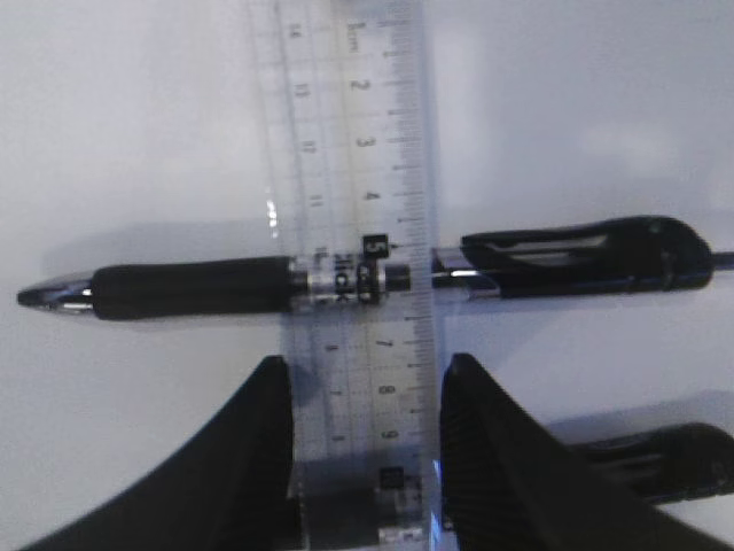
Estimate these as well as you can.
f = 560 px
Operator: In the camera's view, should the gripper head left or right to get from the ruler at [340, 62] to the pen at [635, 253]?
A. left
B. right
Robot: B. right
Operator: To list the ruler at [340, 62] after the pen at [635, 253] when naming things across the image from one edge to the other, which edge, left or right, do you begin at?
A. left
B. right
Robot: B. right
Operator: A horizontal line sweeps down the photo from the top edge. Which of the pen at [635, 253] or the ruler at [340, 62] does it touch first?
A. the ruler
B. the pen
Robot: A. the ruler
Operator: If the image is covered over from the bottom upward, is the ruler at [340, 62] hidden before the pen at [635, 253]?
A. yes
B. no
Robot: B. no
